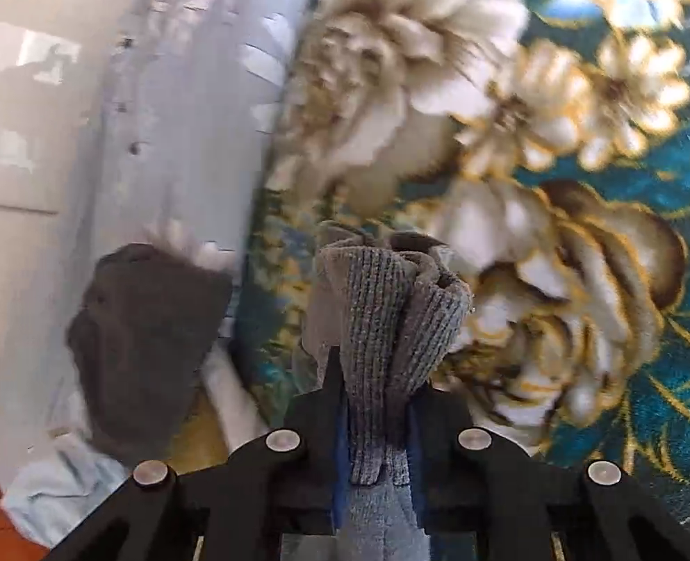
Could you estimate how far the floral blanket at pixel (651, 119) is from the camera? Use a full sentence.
Seen from the camera, the floral blanket at pixel (651, 119) lies at a depth of 6.5 inches.
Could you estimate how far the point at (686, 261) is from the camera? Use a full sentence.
Seen from the camera, the point at (686, 261) lies at a depth of 6.2 inches.
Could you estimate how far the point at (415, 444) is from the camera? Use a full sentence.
Seen from the camera, the point at (415, 444) lies at a depth of 3.3 inches.
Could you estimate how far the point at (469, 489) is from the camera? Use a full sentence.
Seen from the camera, the point at (469, 489) lies at a depth of 2.8 inches.
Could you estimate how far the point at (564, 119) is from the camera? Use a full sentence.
Seen from the camera, the point at (564, 119) lies at a depth of 7.9 inches.
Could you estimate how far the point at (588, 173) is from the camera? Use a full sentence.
Seen from the camera, the point at (588, 173) lies at a depth of 7.6 inches.
